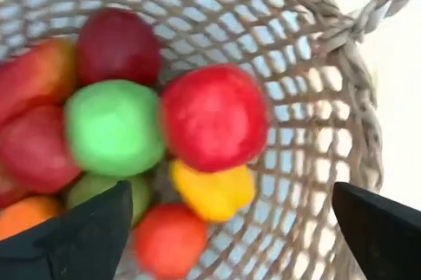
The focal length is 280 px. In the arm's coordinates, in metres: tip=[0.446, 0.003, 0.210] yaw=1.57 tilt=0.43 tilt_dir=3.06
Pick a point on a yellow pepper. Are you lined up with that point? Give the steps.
Yellow pepper: pixel (213, 190)
Where the gripper would land: (217, 177)
Offset right in the picture ≈ -0.003 m
Offset up in the picture ≈ -0.011 m
Picture right, in the arm's axes = (cos(yaw), sin(yaw)) = (cos(1.57), sin(1.57)) = (0.001, 1.000)
Picture up, in the arm's axes = (-sin(yaw), cos(yaw)) = (-1.000, 0.001)
Move = offset right × picture right + offset up × picture up = -0.003 × (0.001, 1.000) + (-0.011) × (-1.000, 0.001) = (0.011, -0.003) m
Goal = tip + move = (0.446, 0.003) + (0.011, -0.003) = (0.457, 0.000) m
Length of the move = √(0.011² + (-0.003)²) = 0.011 m
Lined up (within 0.02 m)? 0.011 < 0.02, so yes
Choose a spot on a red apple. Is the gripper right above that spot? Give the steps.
Red apple: pixel (214, 116)
Where the gripper would land: (217, 177)
Offset right in the picture ≈ -0.005 m
Offset up in the picture ≈ 0.042 m
Picture right, in the arm's axes = (cos(yaw), sin(yaw)) = (cos(1.57), sin(1.57)) = (0.001, 1.000)
Picture up, in the arm's axes = (-sin(yaw), cos(yaw)) = (-1.000, 0.001)
Move = offset right × picture right + offset up × picture up = -0.005 × (0.001, 1.000) + 0.042 × (-1.000, 0.001) = (-0.042, -0.005) m
Goal = tip + move = (0.446, 0.003) + (-0.042, -0.005) = (0.404, -0.002) m
Length of the move = √((-0.042)² + (-0.005)²) = 0.042 m
Lined up (within 0.02 m)? 0.042 ≥ 0.02, so no
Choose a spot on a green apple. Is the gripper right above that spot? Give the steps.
Green apple: pixel (113, 128)
Where the gripper would land: (217, 177)
Offset right in the picture ≈ -0.076 m
Offset up in the picture ≈ 0.036 m
Picture right, in the arm's axes = (cos(yaw), sin(yaw)) = (cos(1.57), sin(1.57)) = (0.001, 1.000)
Picture up, in the arm's axes = (-sin(yaw), cos(yaw)) = (-1.000, 0.001)
Move = offset right × picture right + offset up × picture up = -0.076 × (0.001, 1.000) + 0.036 × (-1.000, 0.001) = (-0.036, -0.076) m
Goal = tip + move = (0.446, 0.003) + (-0.036, -0.076) = (0.410, -0.073) m
Length of the move = √((-0.036)² + (-0.076)²) = 0.084 m
Lined up (within 0.02 m)? 0.084 ≥ 0.02, so no
